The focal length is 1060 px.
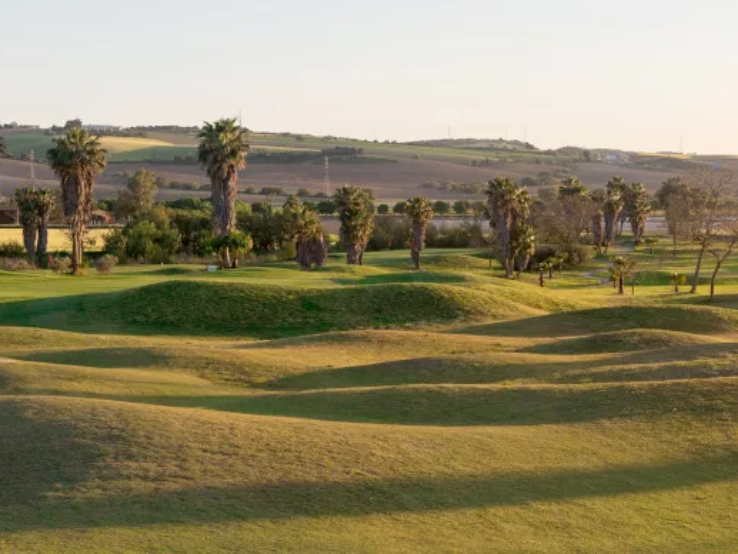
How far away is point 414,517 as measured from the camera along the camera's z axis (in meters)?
15.2

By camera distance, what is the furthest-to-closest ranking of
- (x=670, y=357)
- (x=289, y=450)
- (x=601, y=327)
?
1. (x=601, y=327)
2. (x=670, y=357)
3. (x=289, y=450)

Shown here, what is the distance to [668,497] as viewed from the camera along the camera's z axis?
55.0 feet

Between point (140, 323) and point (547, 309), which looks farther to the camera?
point (547, 309)

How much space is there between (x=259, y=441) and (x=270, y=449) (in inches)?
15.6

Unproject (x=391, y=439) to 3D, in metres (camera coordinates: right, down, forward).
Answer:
(0.41, 2.88, 18.82)

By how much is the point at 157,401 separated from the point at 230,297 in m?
24.2

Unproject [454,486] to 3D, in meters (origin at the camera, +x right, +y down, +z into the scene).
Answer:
(1.34, 3.28, 16.56)

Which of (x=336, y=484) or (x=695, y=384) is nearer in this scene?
(x=336, y=484)

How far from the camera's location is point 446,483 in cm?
1666

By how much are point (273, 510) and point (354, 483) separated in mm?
1655

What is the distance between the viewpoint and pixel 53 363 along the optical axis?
30.0 meters

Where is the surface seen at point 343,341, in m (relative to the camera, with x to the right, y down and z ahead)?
(-0.89, 2.25, 36.71)

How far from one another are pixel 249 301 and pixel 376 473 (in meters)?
32.1

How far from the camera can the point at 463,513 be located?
1544 centimetres

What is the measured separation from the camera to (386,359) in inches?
1342

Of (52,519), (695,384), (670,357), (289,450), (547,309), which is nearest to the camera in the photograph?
(52,519)

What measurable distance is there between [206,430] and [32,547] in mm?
5271

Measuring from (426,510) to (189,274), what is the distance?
2450 inches

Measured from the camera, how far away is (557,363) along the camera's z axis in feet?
102

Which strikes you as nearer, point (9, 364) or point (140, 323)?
point (9, 364)

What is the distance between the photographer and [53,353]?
32017 mm

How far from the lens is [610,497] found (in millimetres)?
16633
